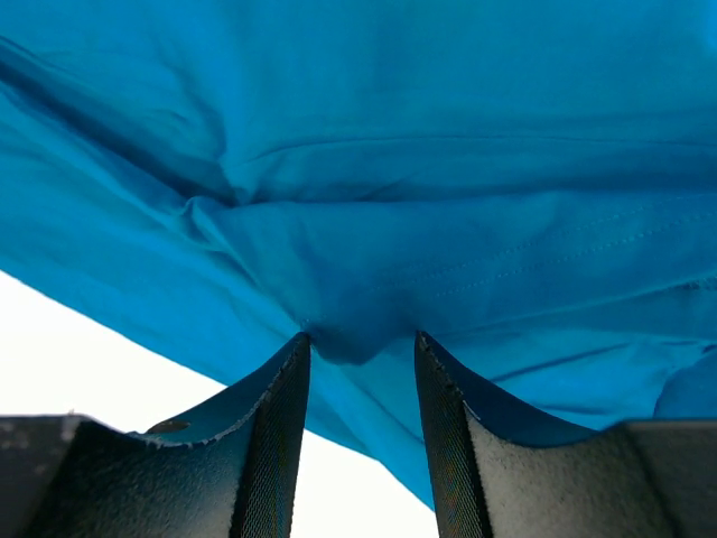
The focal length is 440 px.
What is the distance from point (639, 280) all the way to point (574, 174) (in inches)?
1.60

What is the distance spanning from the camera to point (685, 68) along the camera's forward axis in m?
0.115

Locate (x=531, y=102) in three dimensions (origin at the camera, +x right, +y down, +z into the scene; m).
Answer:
(0.048, -0.050, 0.127)

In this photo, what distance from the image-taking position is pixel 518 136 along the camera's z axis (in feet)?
0.442

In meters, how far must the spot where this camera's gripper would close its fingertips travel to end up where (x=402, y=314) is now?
0.016

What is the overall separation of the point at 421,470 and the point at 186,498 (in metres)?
0.165

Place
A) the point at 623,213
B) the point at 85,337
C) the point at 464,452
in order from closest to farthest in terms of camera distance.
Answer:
the point at 464,452, the point at 623,213, the point at 85,337

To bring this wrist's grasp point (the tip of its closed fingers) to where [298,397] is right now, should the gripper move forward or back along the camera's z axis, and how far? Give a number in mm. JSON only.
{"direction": "back", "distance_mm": 32}

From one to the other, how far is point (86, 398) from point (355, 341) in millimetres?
197

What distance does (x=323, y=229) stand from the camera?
148mm

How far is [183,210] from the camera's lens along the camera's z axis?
152mm

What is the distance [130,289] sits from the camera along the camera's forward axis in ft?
0.651

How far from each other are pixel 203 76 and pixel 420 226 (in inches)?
3.42

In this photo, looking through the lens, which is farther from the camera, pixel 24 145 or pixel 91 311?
pixel 91 311

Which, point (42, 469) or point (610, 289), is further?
point (610, 289)

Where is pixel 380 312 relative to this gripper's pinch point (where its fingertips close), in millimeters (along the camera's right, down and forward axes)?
(6, -5, 7)

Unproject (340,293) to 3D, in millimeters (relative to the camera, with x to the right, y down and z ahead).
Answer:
(-10, 6, 153)

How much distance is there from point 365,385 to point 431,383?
0.072 m

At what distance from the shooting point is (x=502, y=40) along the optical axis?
0.121 meters

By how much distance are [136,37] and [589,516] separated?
173mm

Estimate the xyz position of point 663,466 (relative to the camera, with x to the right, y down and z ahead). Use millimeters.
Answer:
(22, 14, 32)

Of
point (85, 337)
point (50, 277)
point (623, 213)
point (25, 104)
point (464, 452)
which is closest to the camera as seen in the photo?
point (464, 452)

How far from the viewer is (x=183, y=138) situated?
0.513ft

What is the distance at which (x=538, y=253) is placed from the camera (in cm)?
14.3

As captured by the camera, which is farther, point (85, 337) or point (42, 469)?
point (85, 337)

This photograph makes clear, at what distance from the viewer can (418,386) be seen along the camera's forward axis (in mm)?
138

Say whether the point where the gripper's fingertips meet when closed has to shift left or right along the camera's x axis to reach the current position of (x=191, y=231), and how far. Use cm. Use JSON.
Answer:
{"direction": "left", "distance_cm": 6.2}
